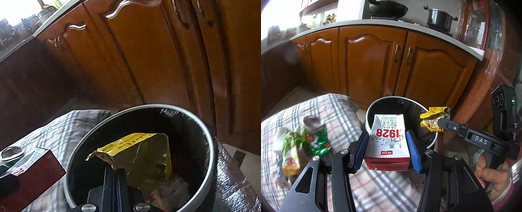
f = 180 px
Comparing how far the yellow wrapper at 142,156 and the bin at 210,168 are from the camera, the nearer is the yellow wrapper.
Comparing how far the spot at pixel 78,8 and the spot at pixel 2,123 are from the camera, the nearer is the spot at pixel 78,8.
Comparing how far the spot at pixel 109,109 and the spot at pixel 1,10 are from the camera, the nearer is the spot at pixel 109,109.
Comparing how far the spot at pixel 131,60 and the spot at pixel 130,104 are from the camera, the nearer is the spot at pixel 131,60.
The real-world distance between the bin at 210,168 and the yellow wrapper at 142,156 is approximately 0.09 m.
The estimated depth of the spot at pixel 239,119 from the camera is 0.55 m.
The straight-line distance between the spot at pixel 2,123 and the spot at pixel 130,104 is 1.14 m.
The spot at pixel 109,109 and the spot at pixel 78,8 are 0.76 m apart.
